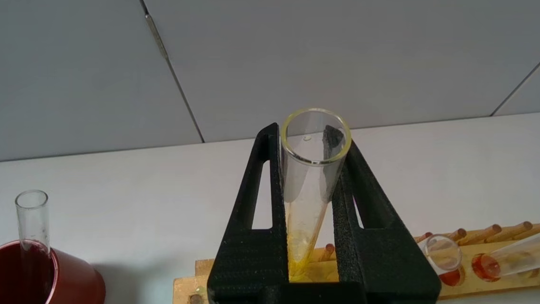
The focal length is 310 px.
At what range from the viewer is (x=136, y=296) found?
32.9cm

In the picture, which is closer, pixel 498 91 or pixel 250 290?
pixel 250 290

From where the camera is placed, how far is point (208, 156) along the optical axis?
41.4cm

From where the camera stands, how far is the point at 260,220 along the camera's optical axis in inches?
14.24

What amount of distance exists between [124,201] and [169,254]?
0.311 ft

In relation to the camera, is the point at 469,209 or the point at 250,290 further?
the point at 469,209

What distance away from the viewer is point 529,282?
0.774 ft

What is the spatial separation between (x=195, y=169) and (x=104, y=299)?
0.172 m

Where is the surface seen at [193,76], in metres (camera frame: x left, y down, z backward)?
(0.079, -0.078, -0.316)

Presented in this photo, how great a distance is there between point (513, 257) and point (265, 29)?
28.1 centimetres

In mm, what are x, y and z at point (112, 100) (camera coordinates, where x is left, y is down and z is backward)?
(174, -57, -340)

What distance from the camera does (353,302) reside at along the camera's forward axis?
60mm

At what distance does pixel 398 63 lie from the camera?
12.61 inches

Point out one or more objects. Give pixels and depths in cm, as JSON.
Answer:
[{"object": "dark-red cup", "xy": [73, 280], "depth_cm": 27.5}, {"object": "empty tube", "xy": [32, 223], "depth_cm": 22.0}]

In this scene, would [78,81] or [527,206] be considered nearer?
[78,81]

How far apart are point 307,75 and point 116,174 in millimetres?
279

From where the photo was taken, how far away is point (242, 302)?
70mm

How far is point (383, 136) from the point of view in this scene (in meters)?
0.414
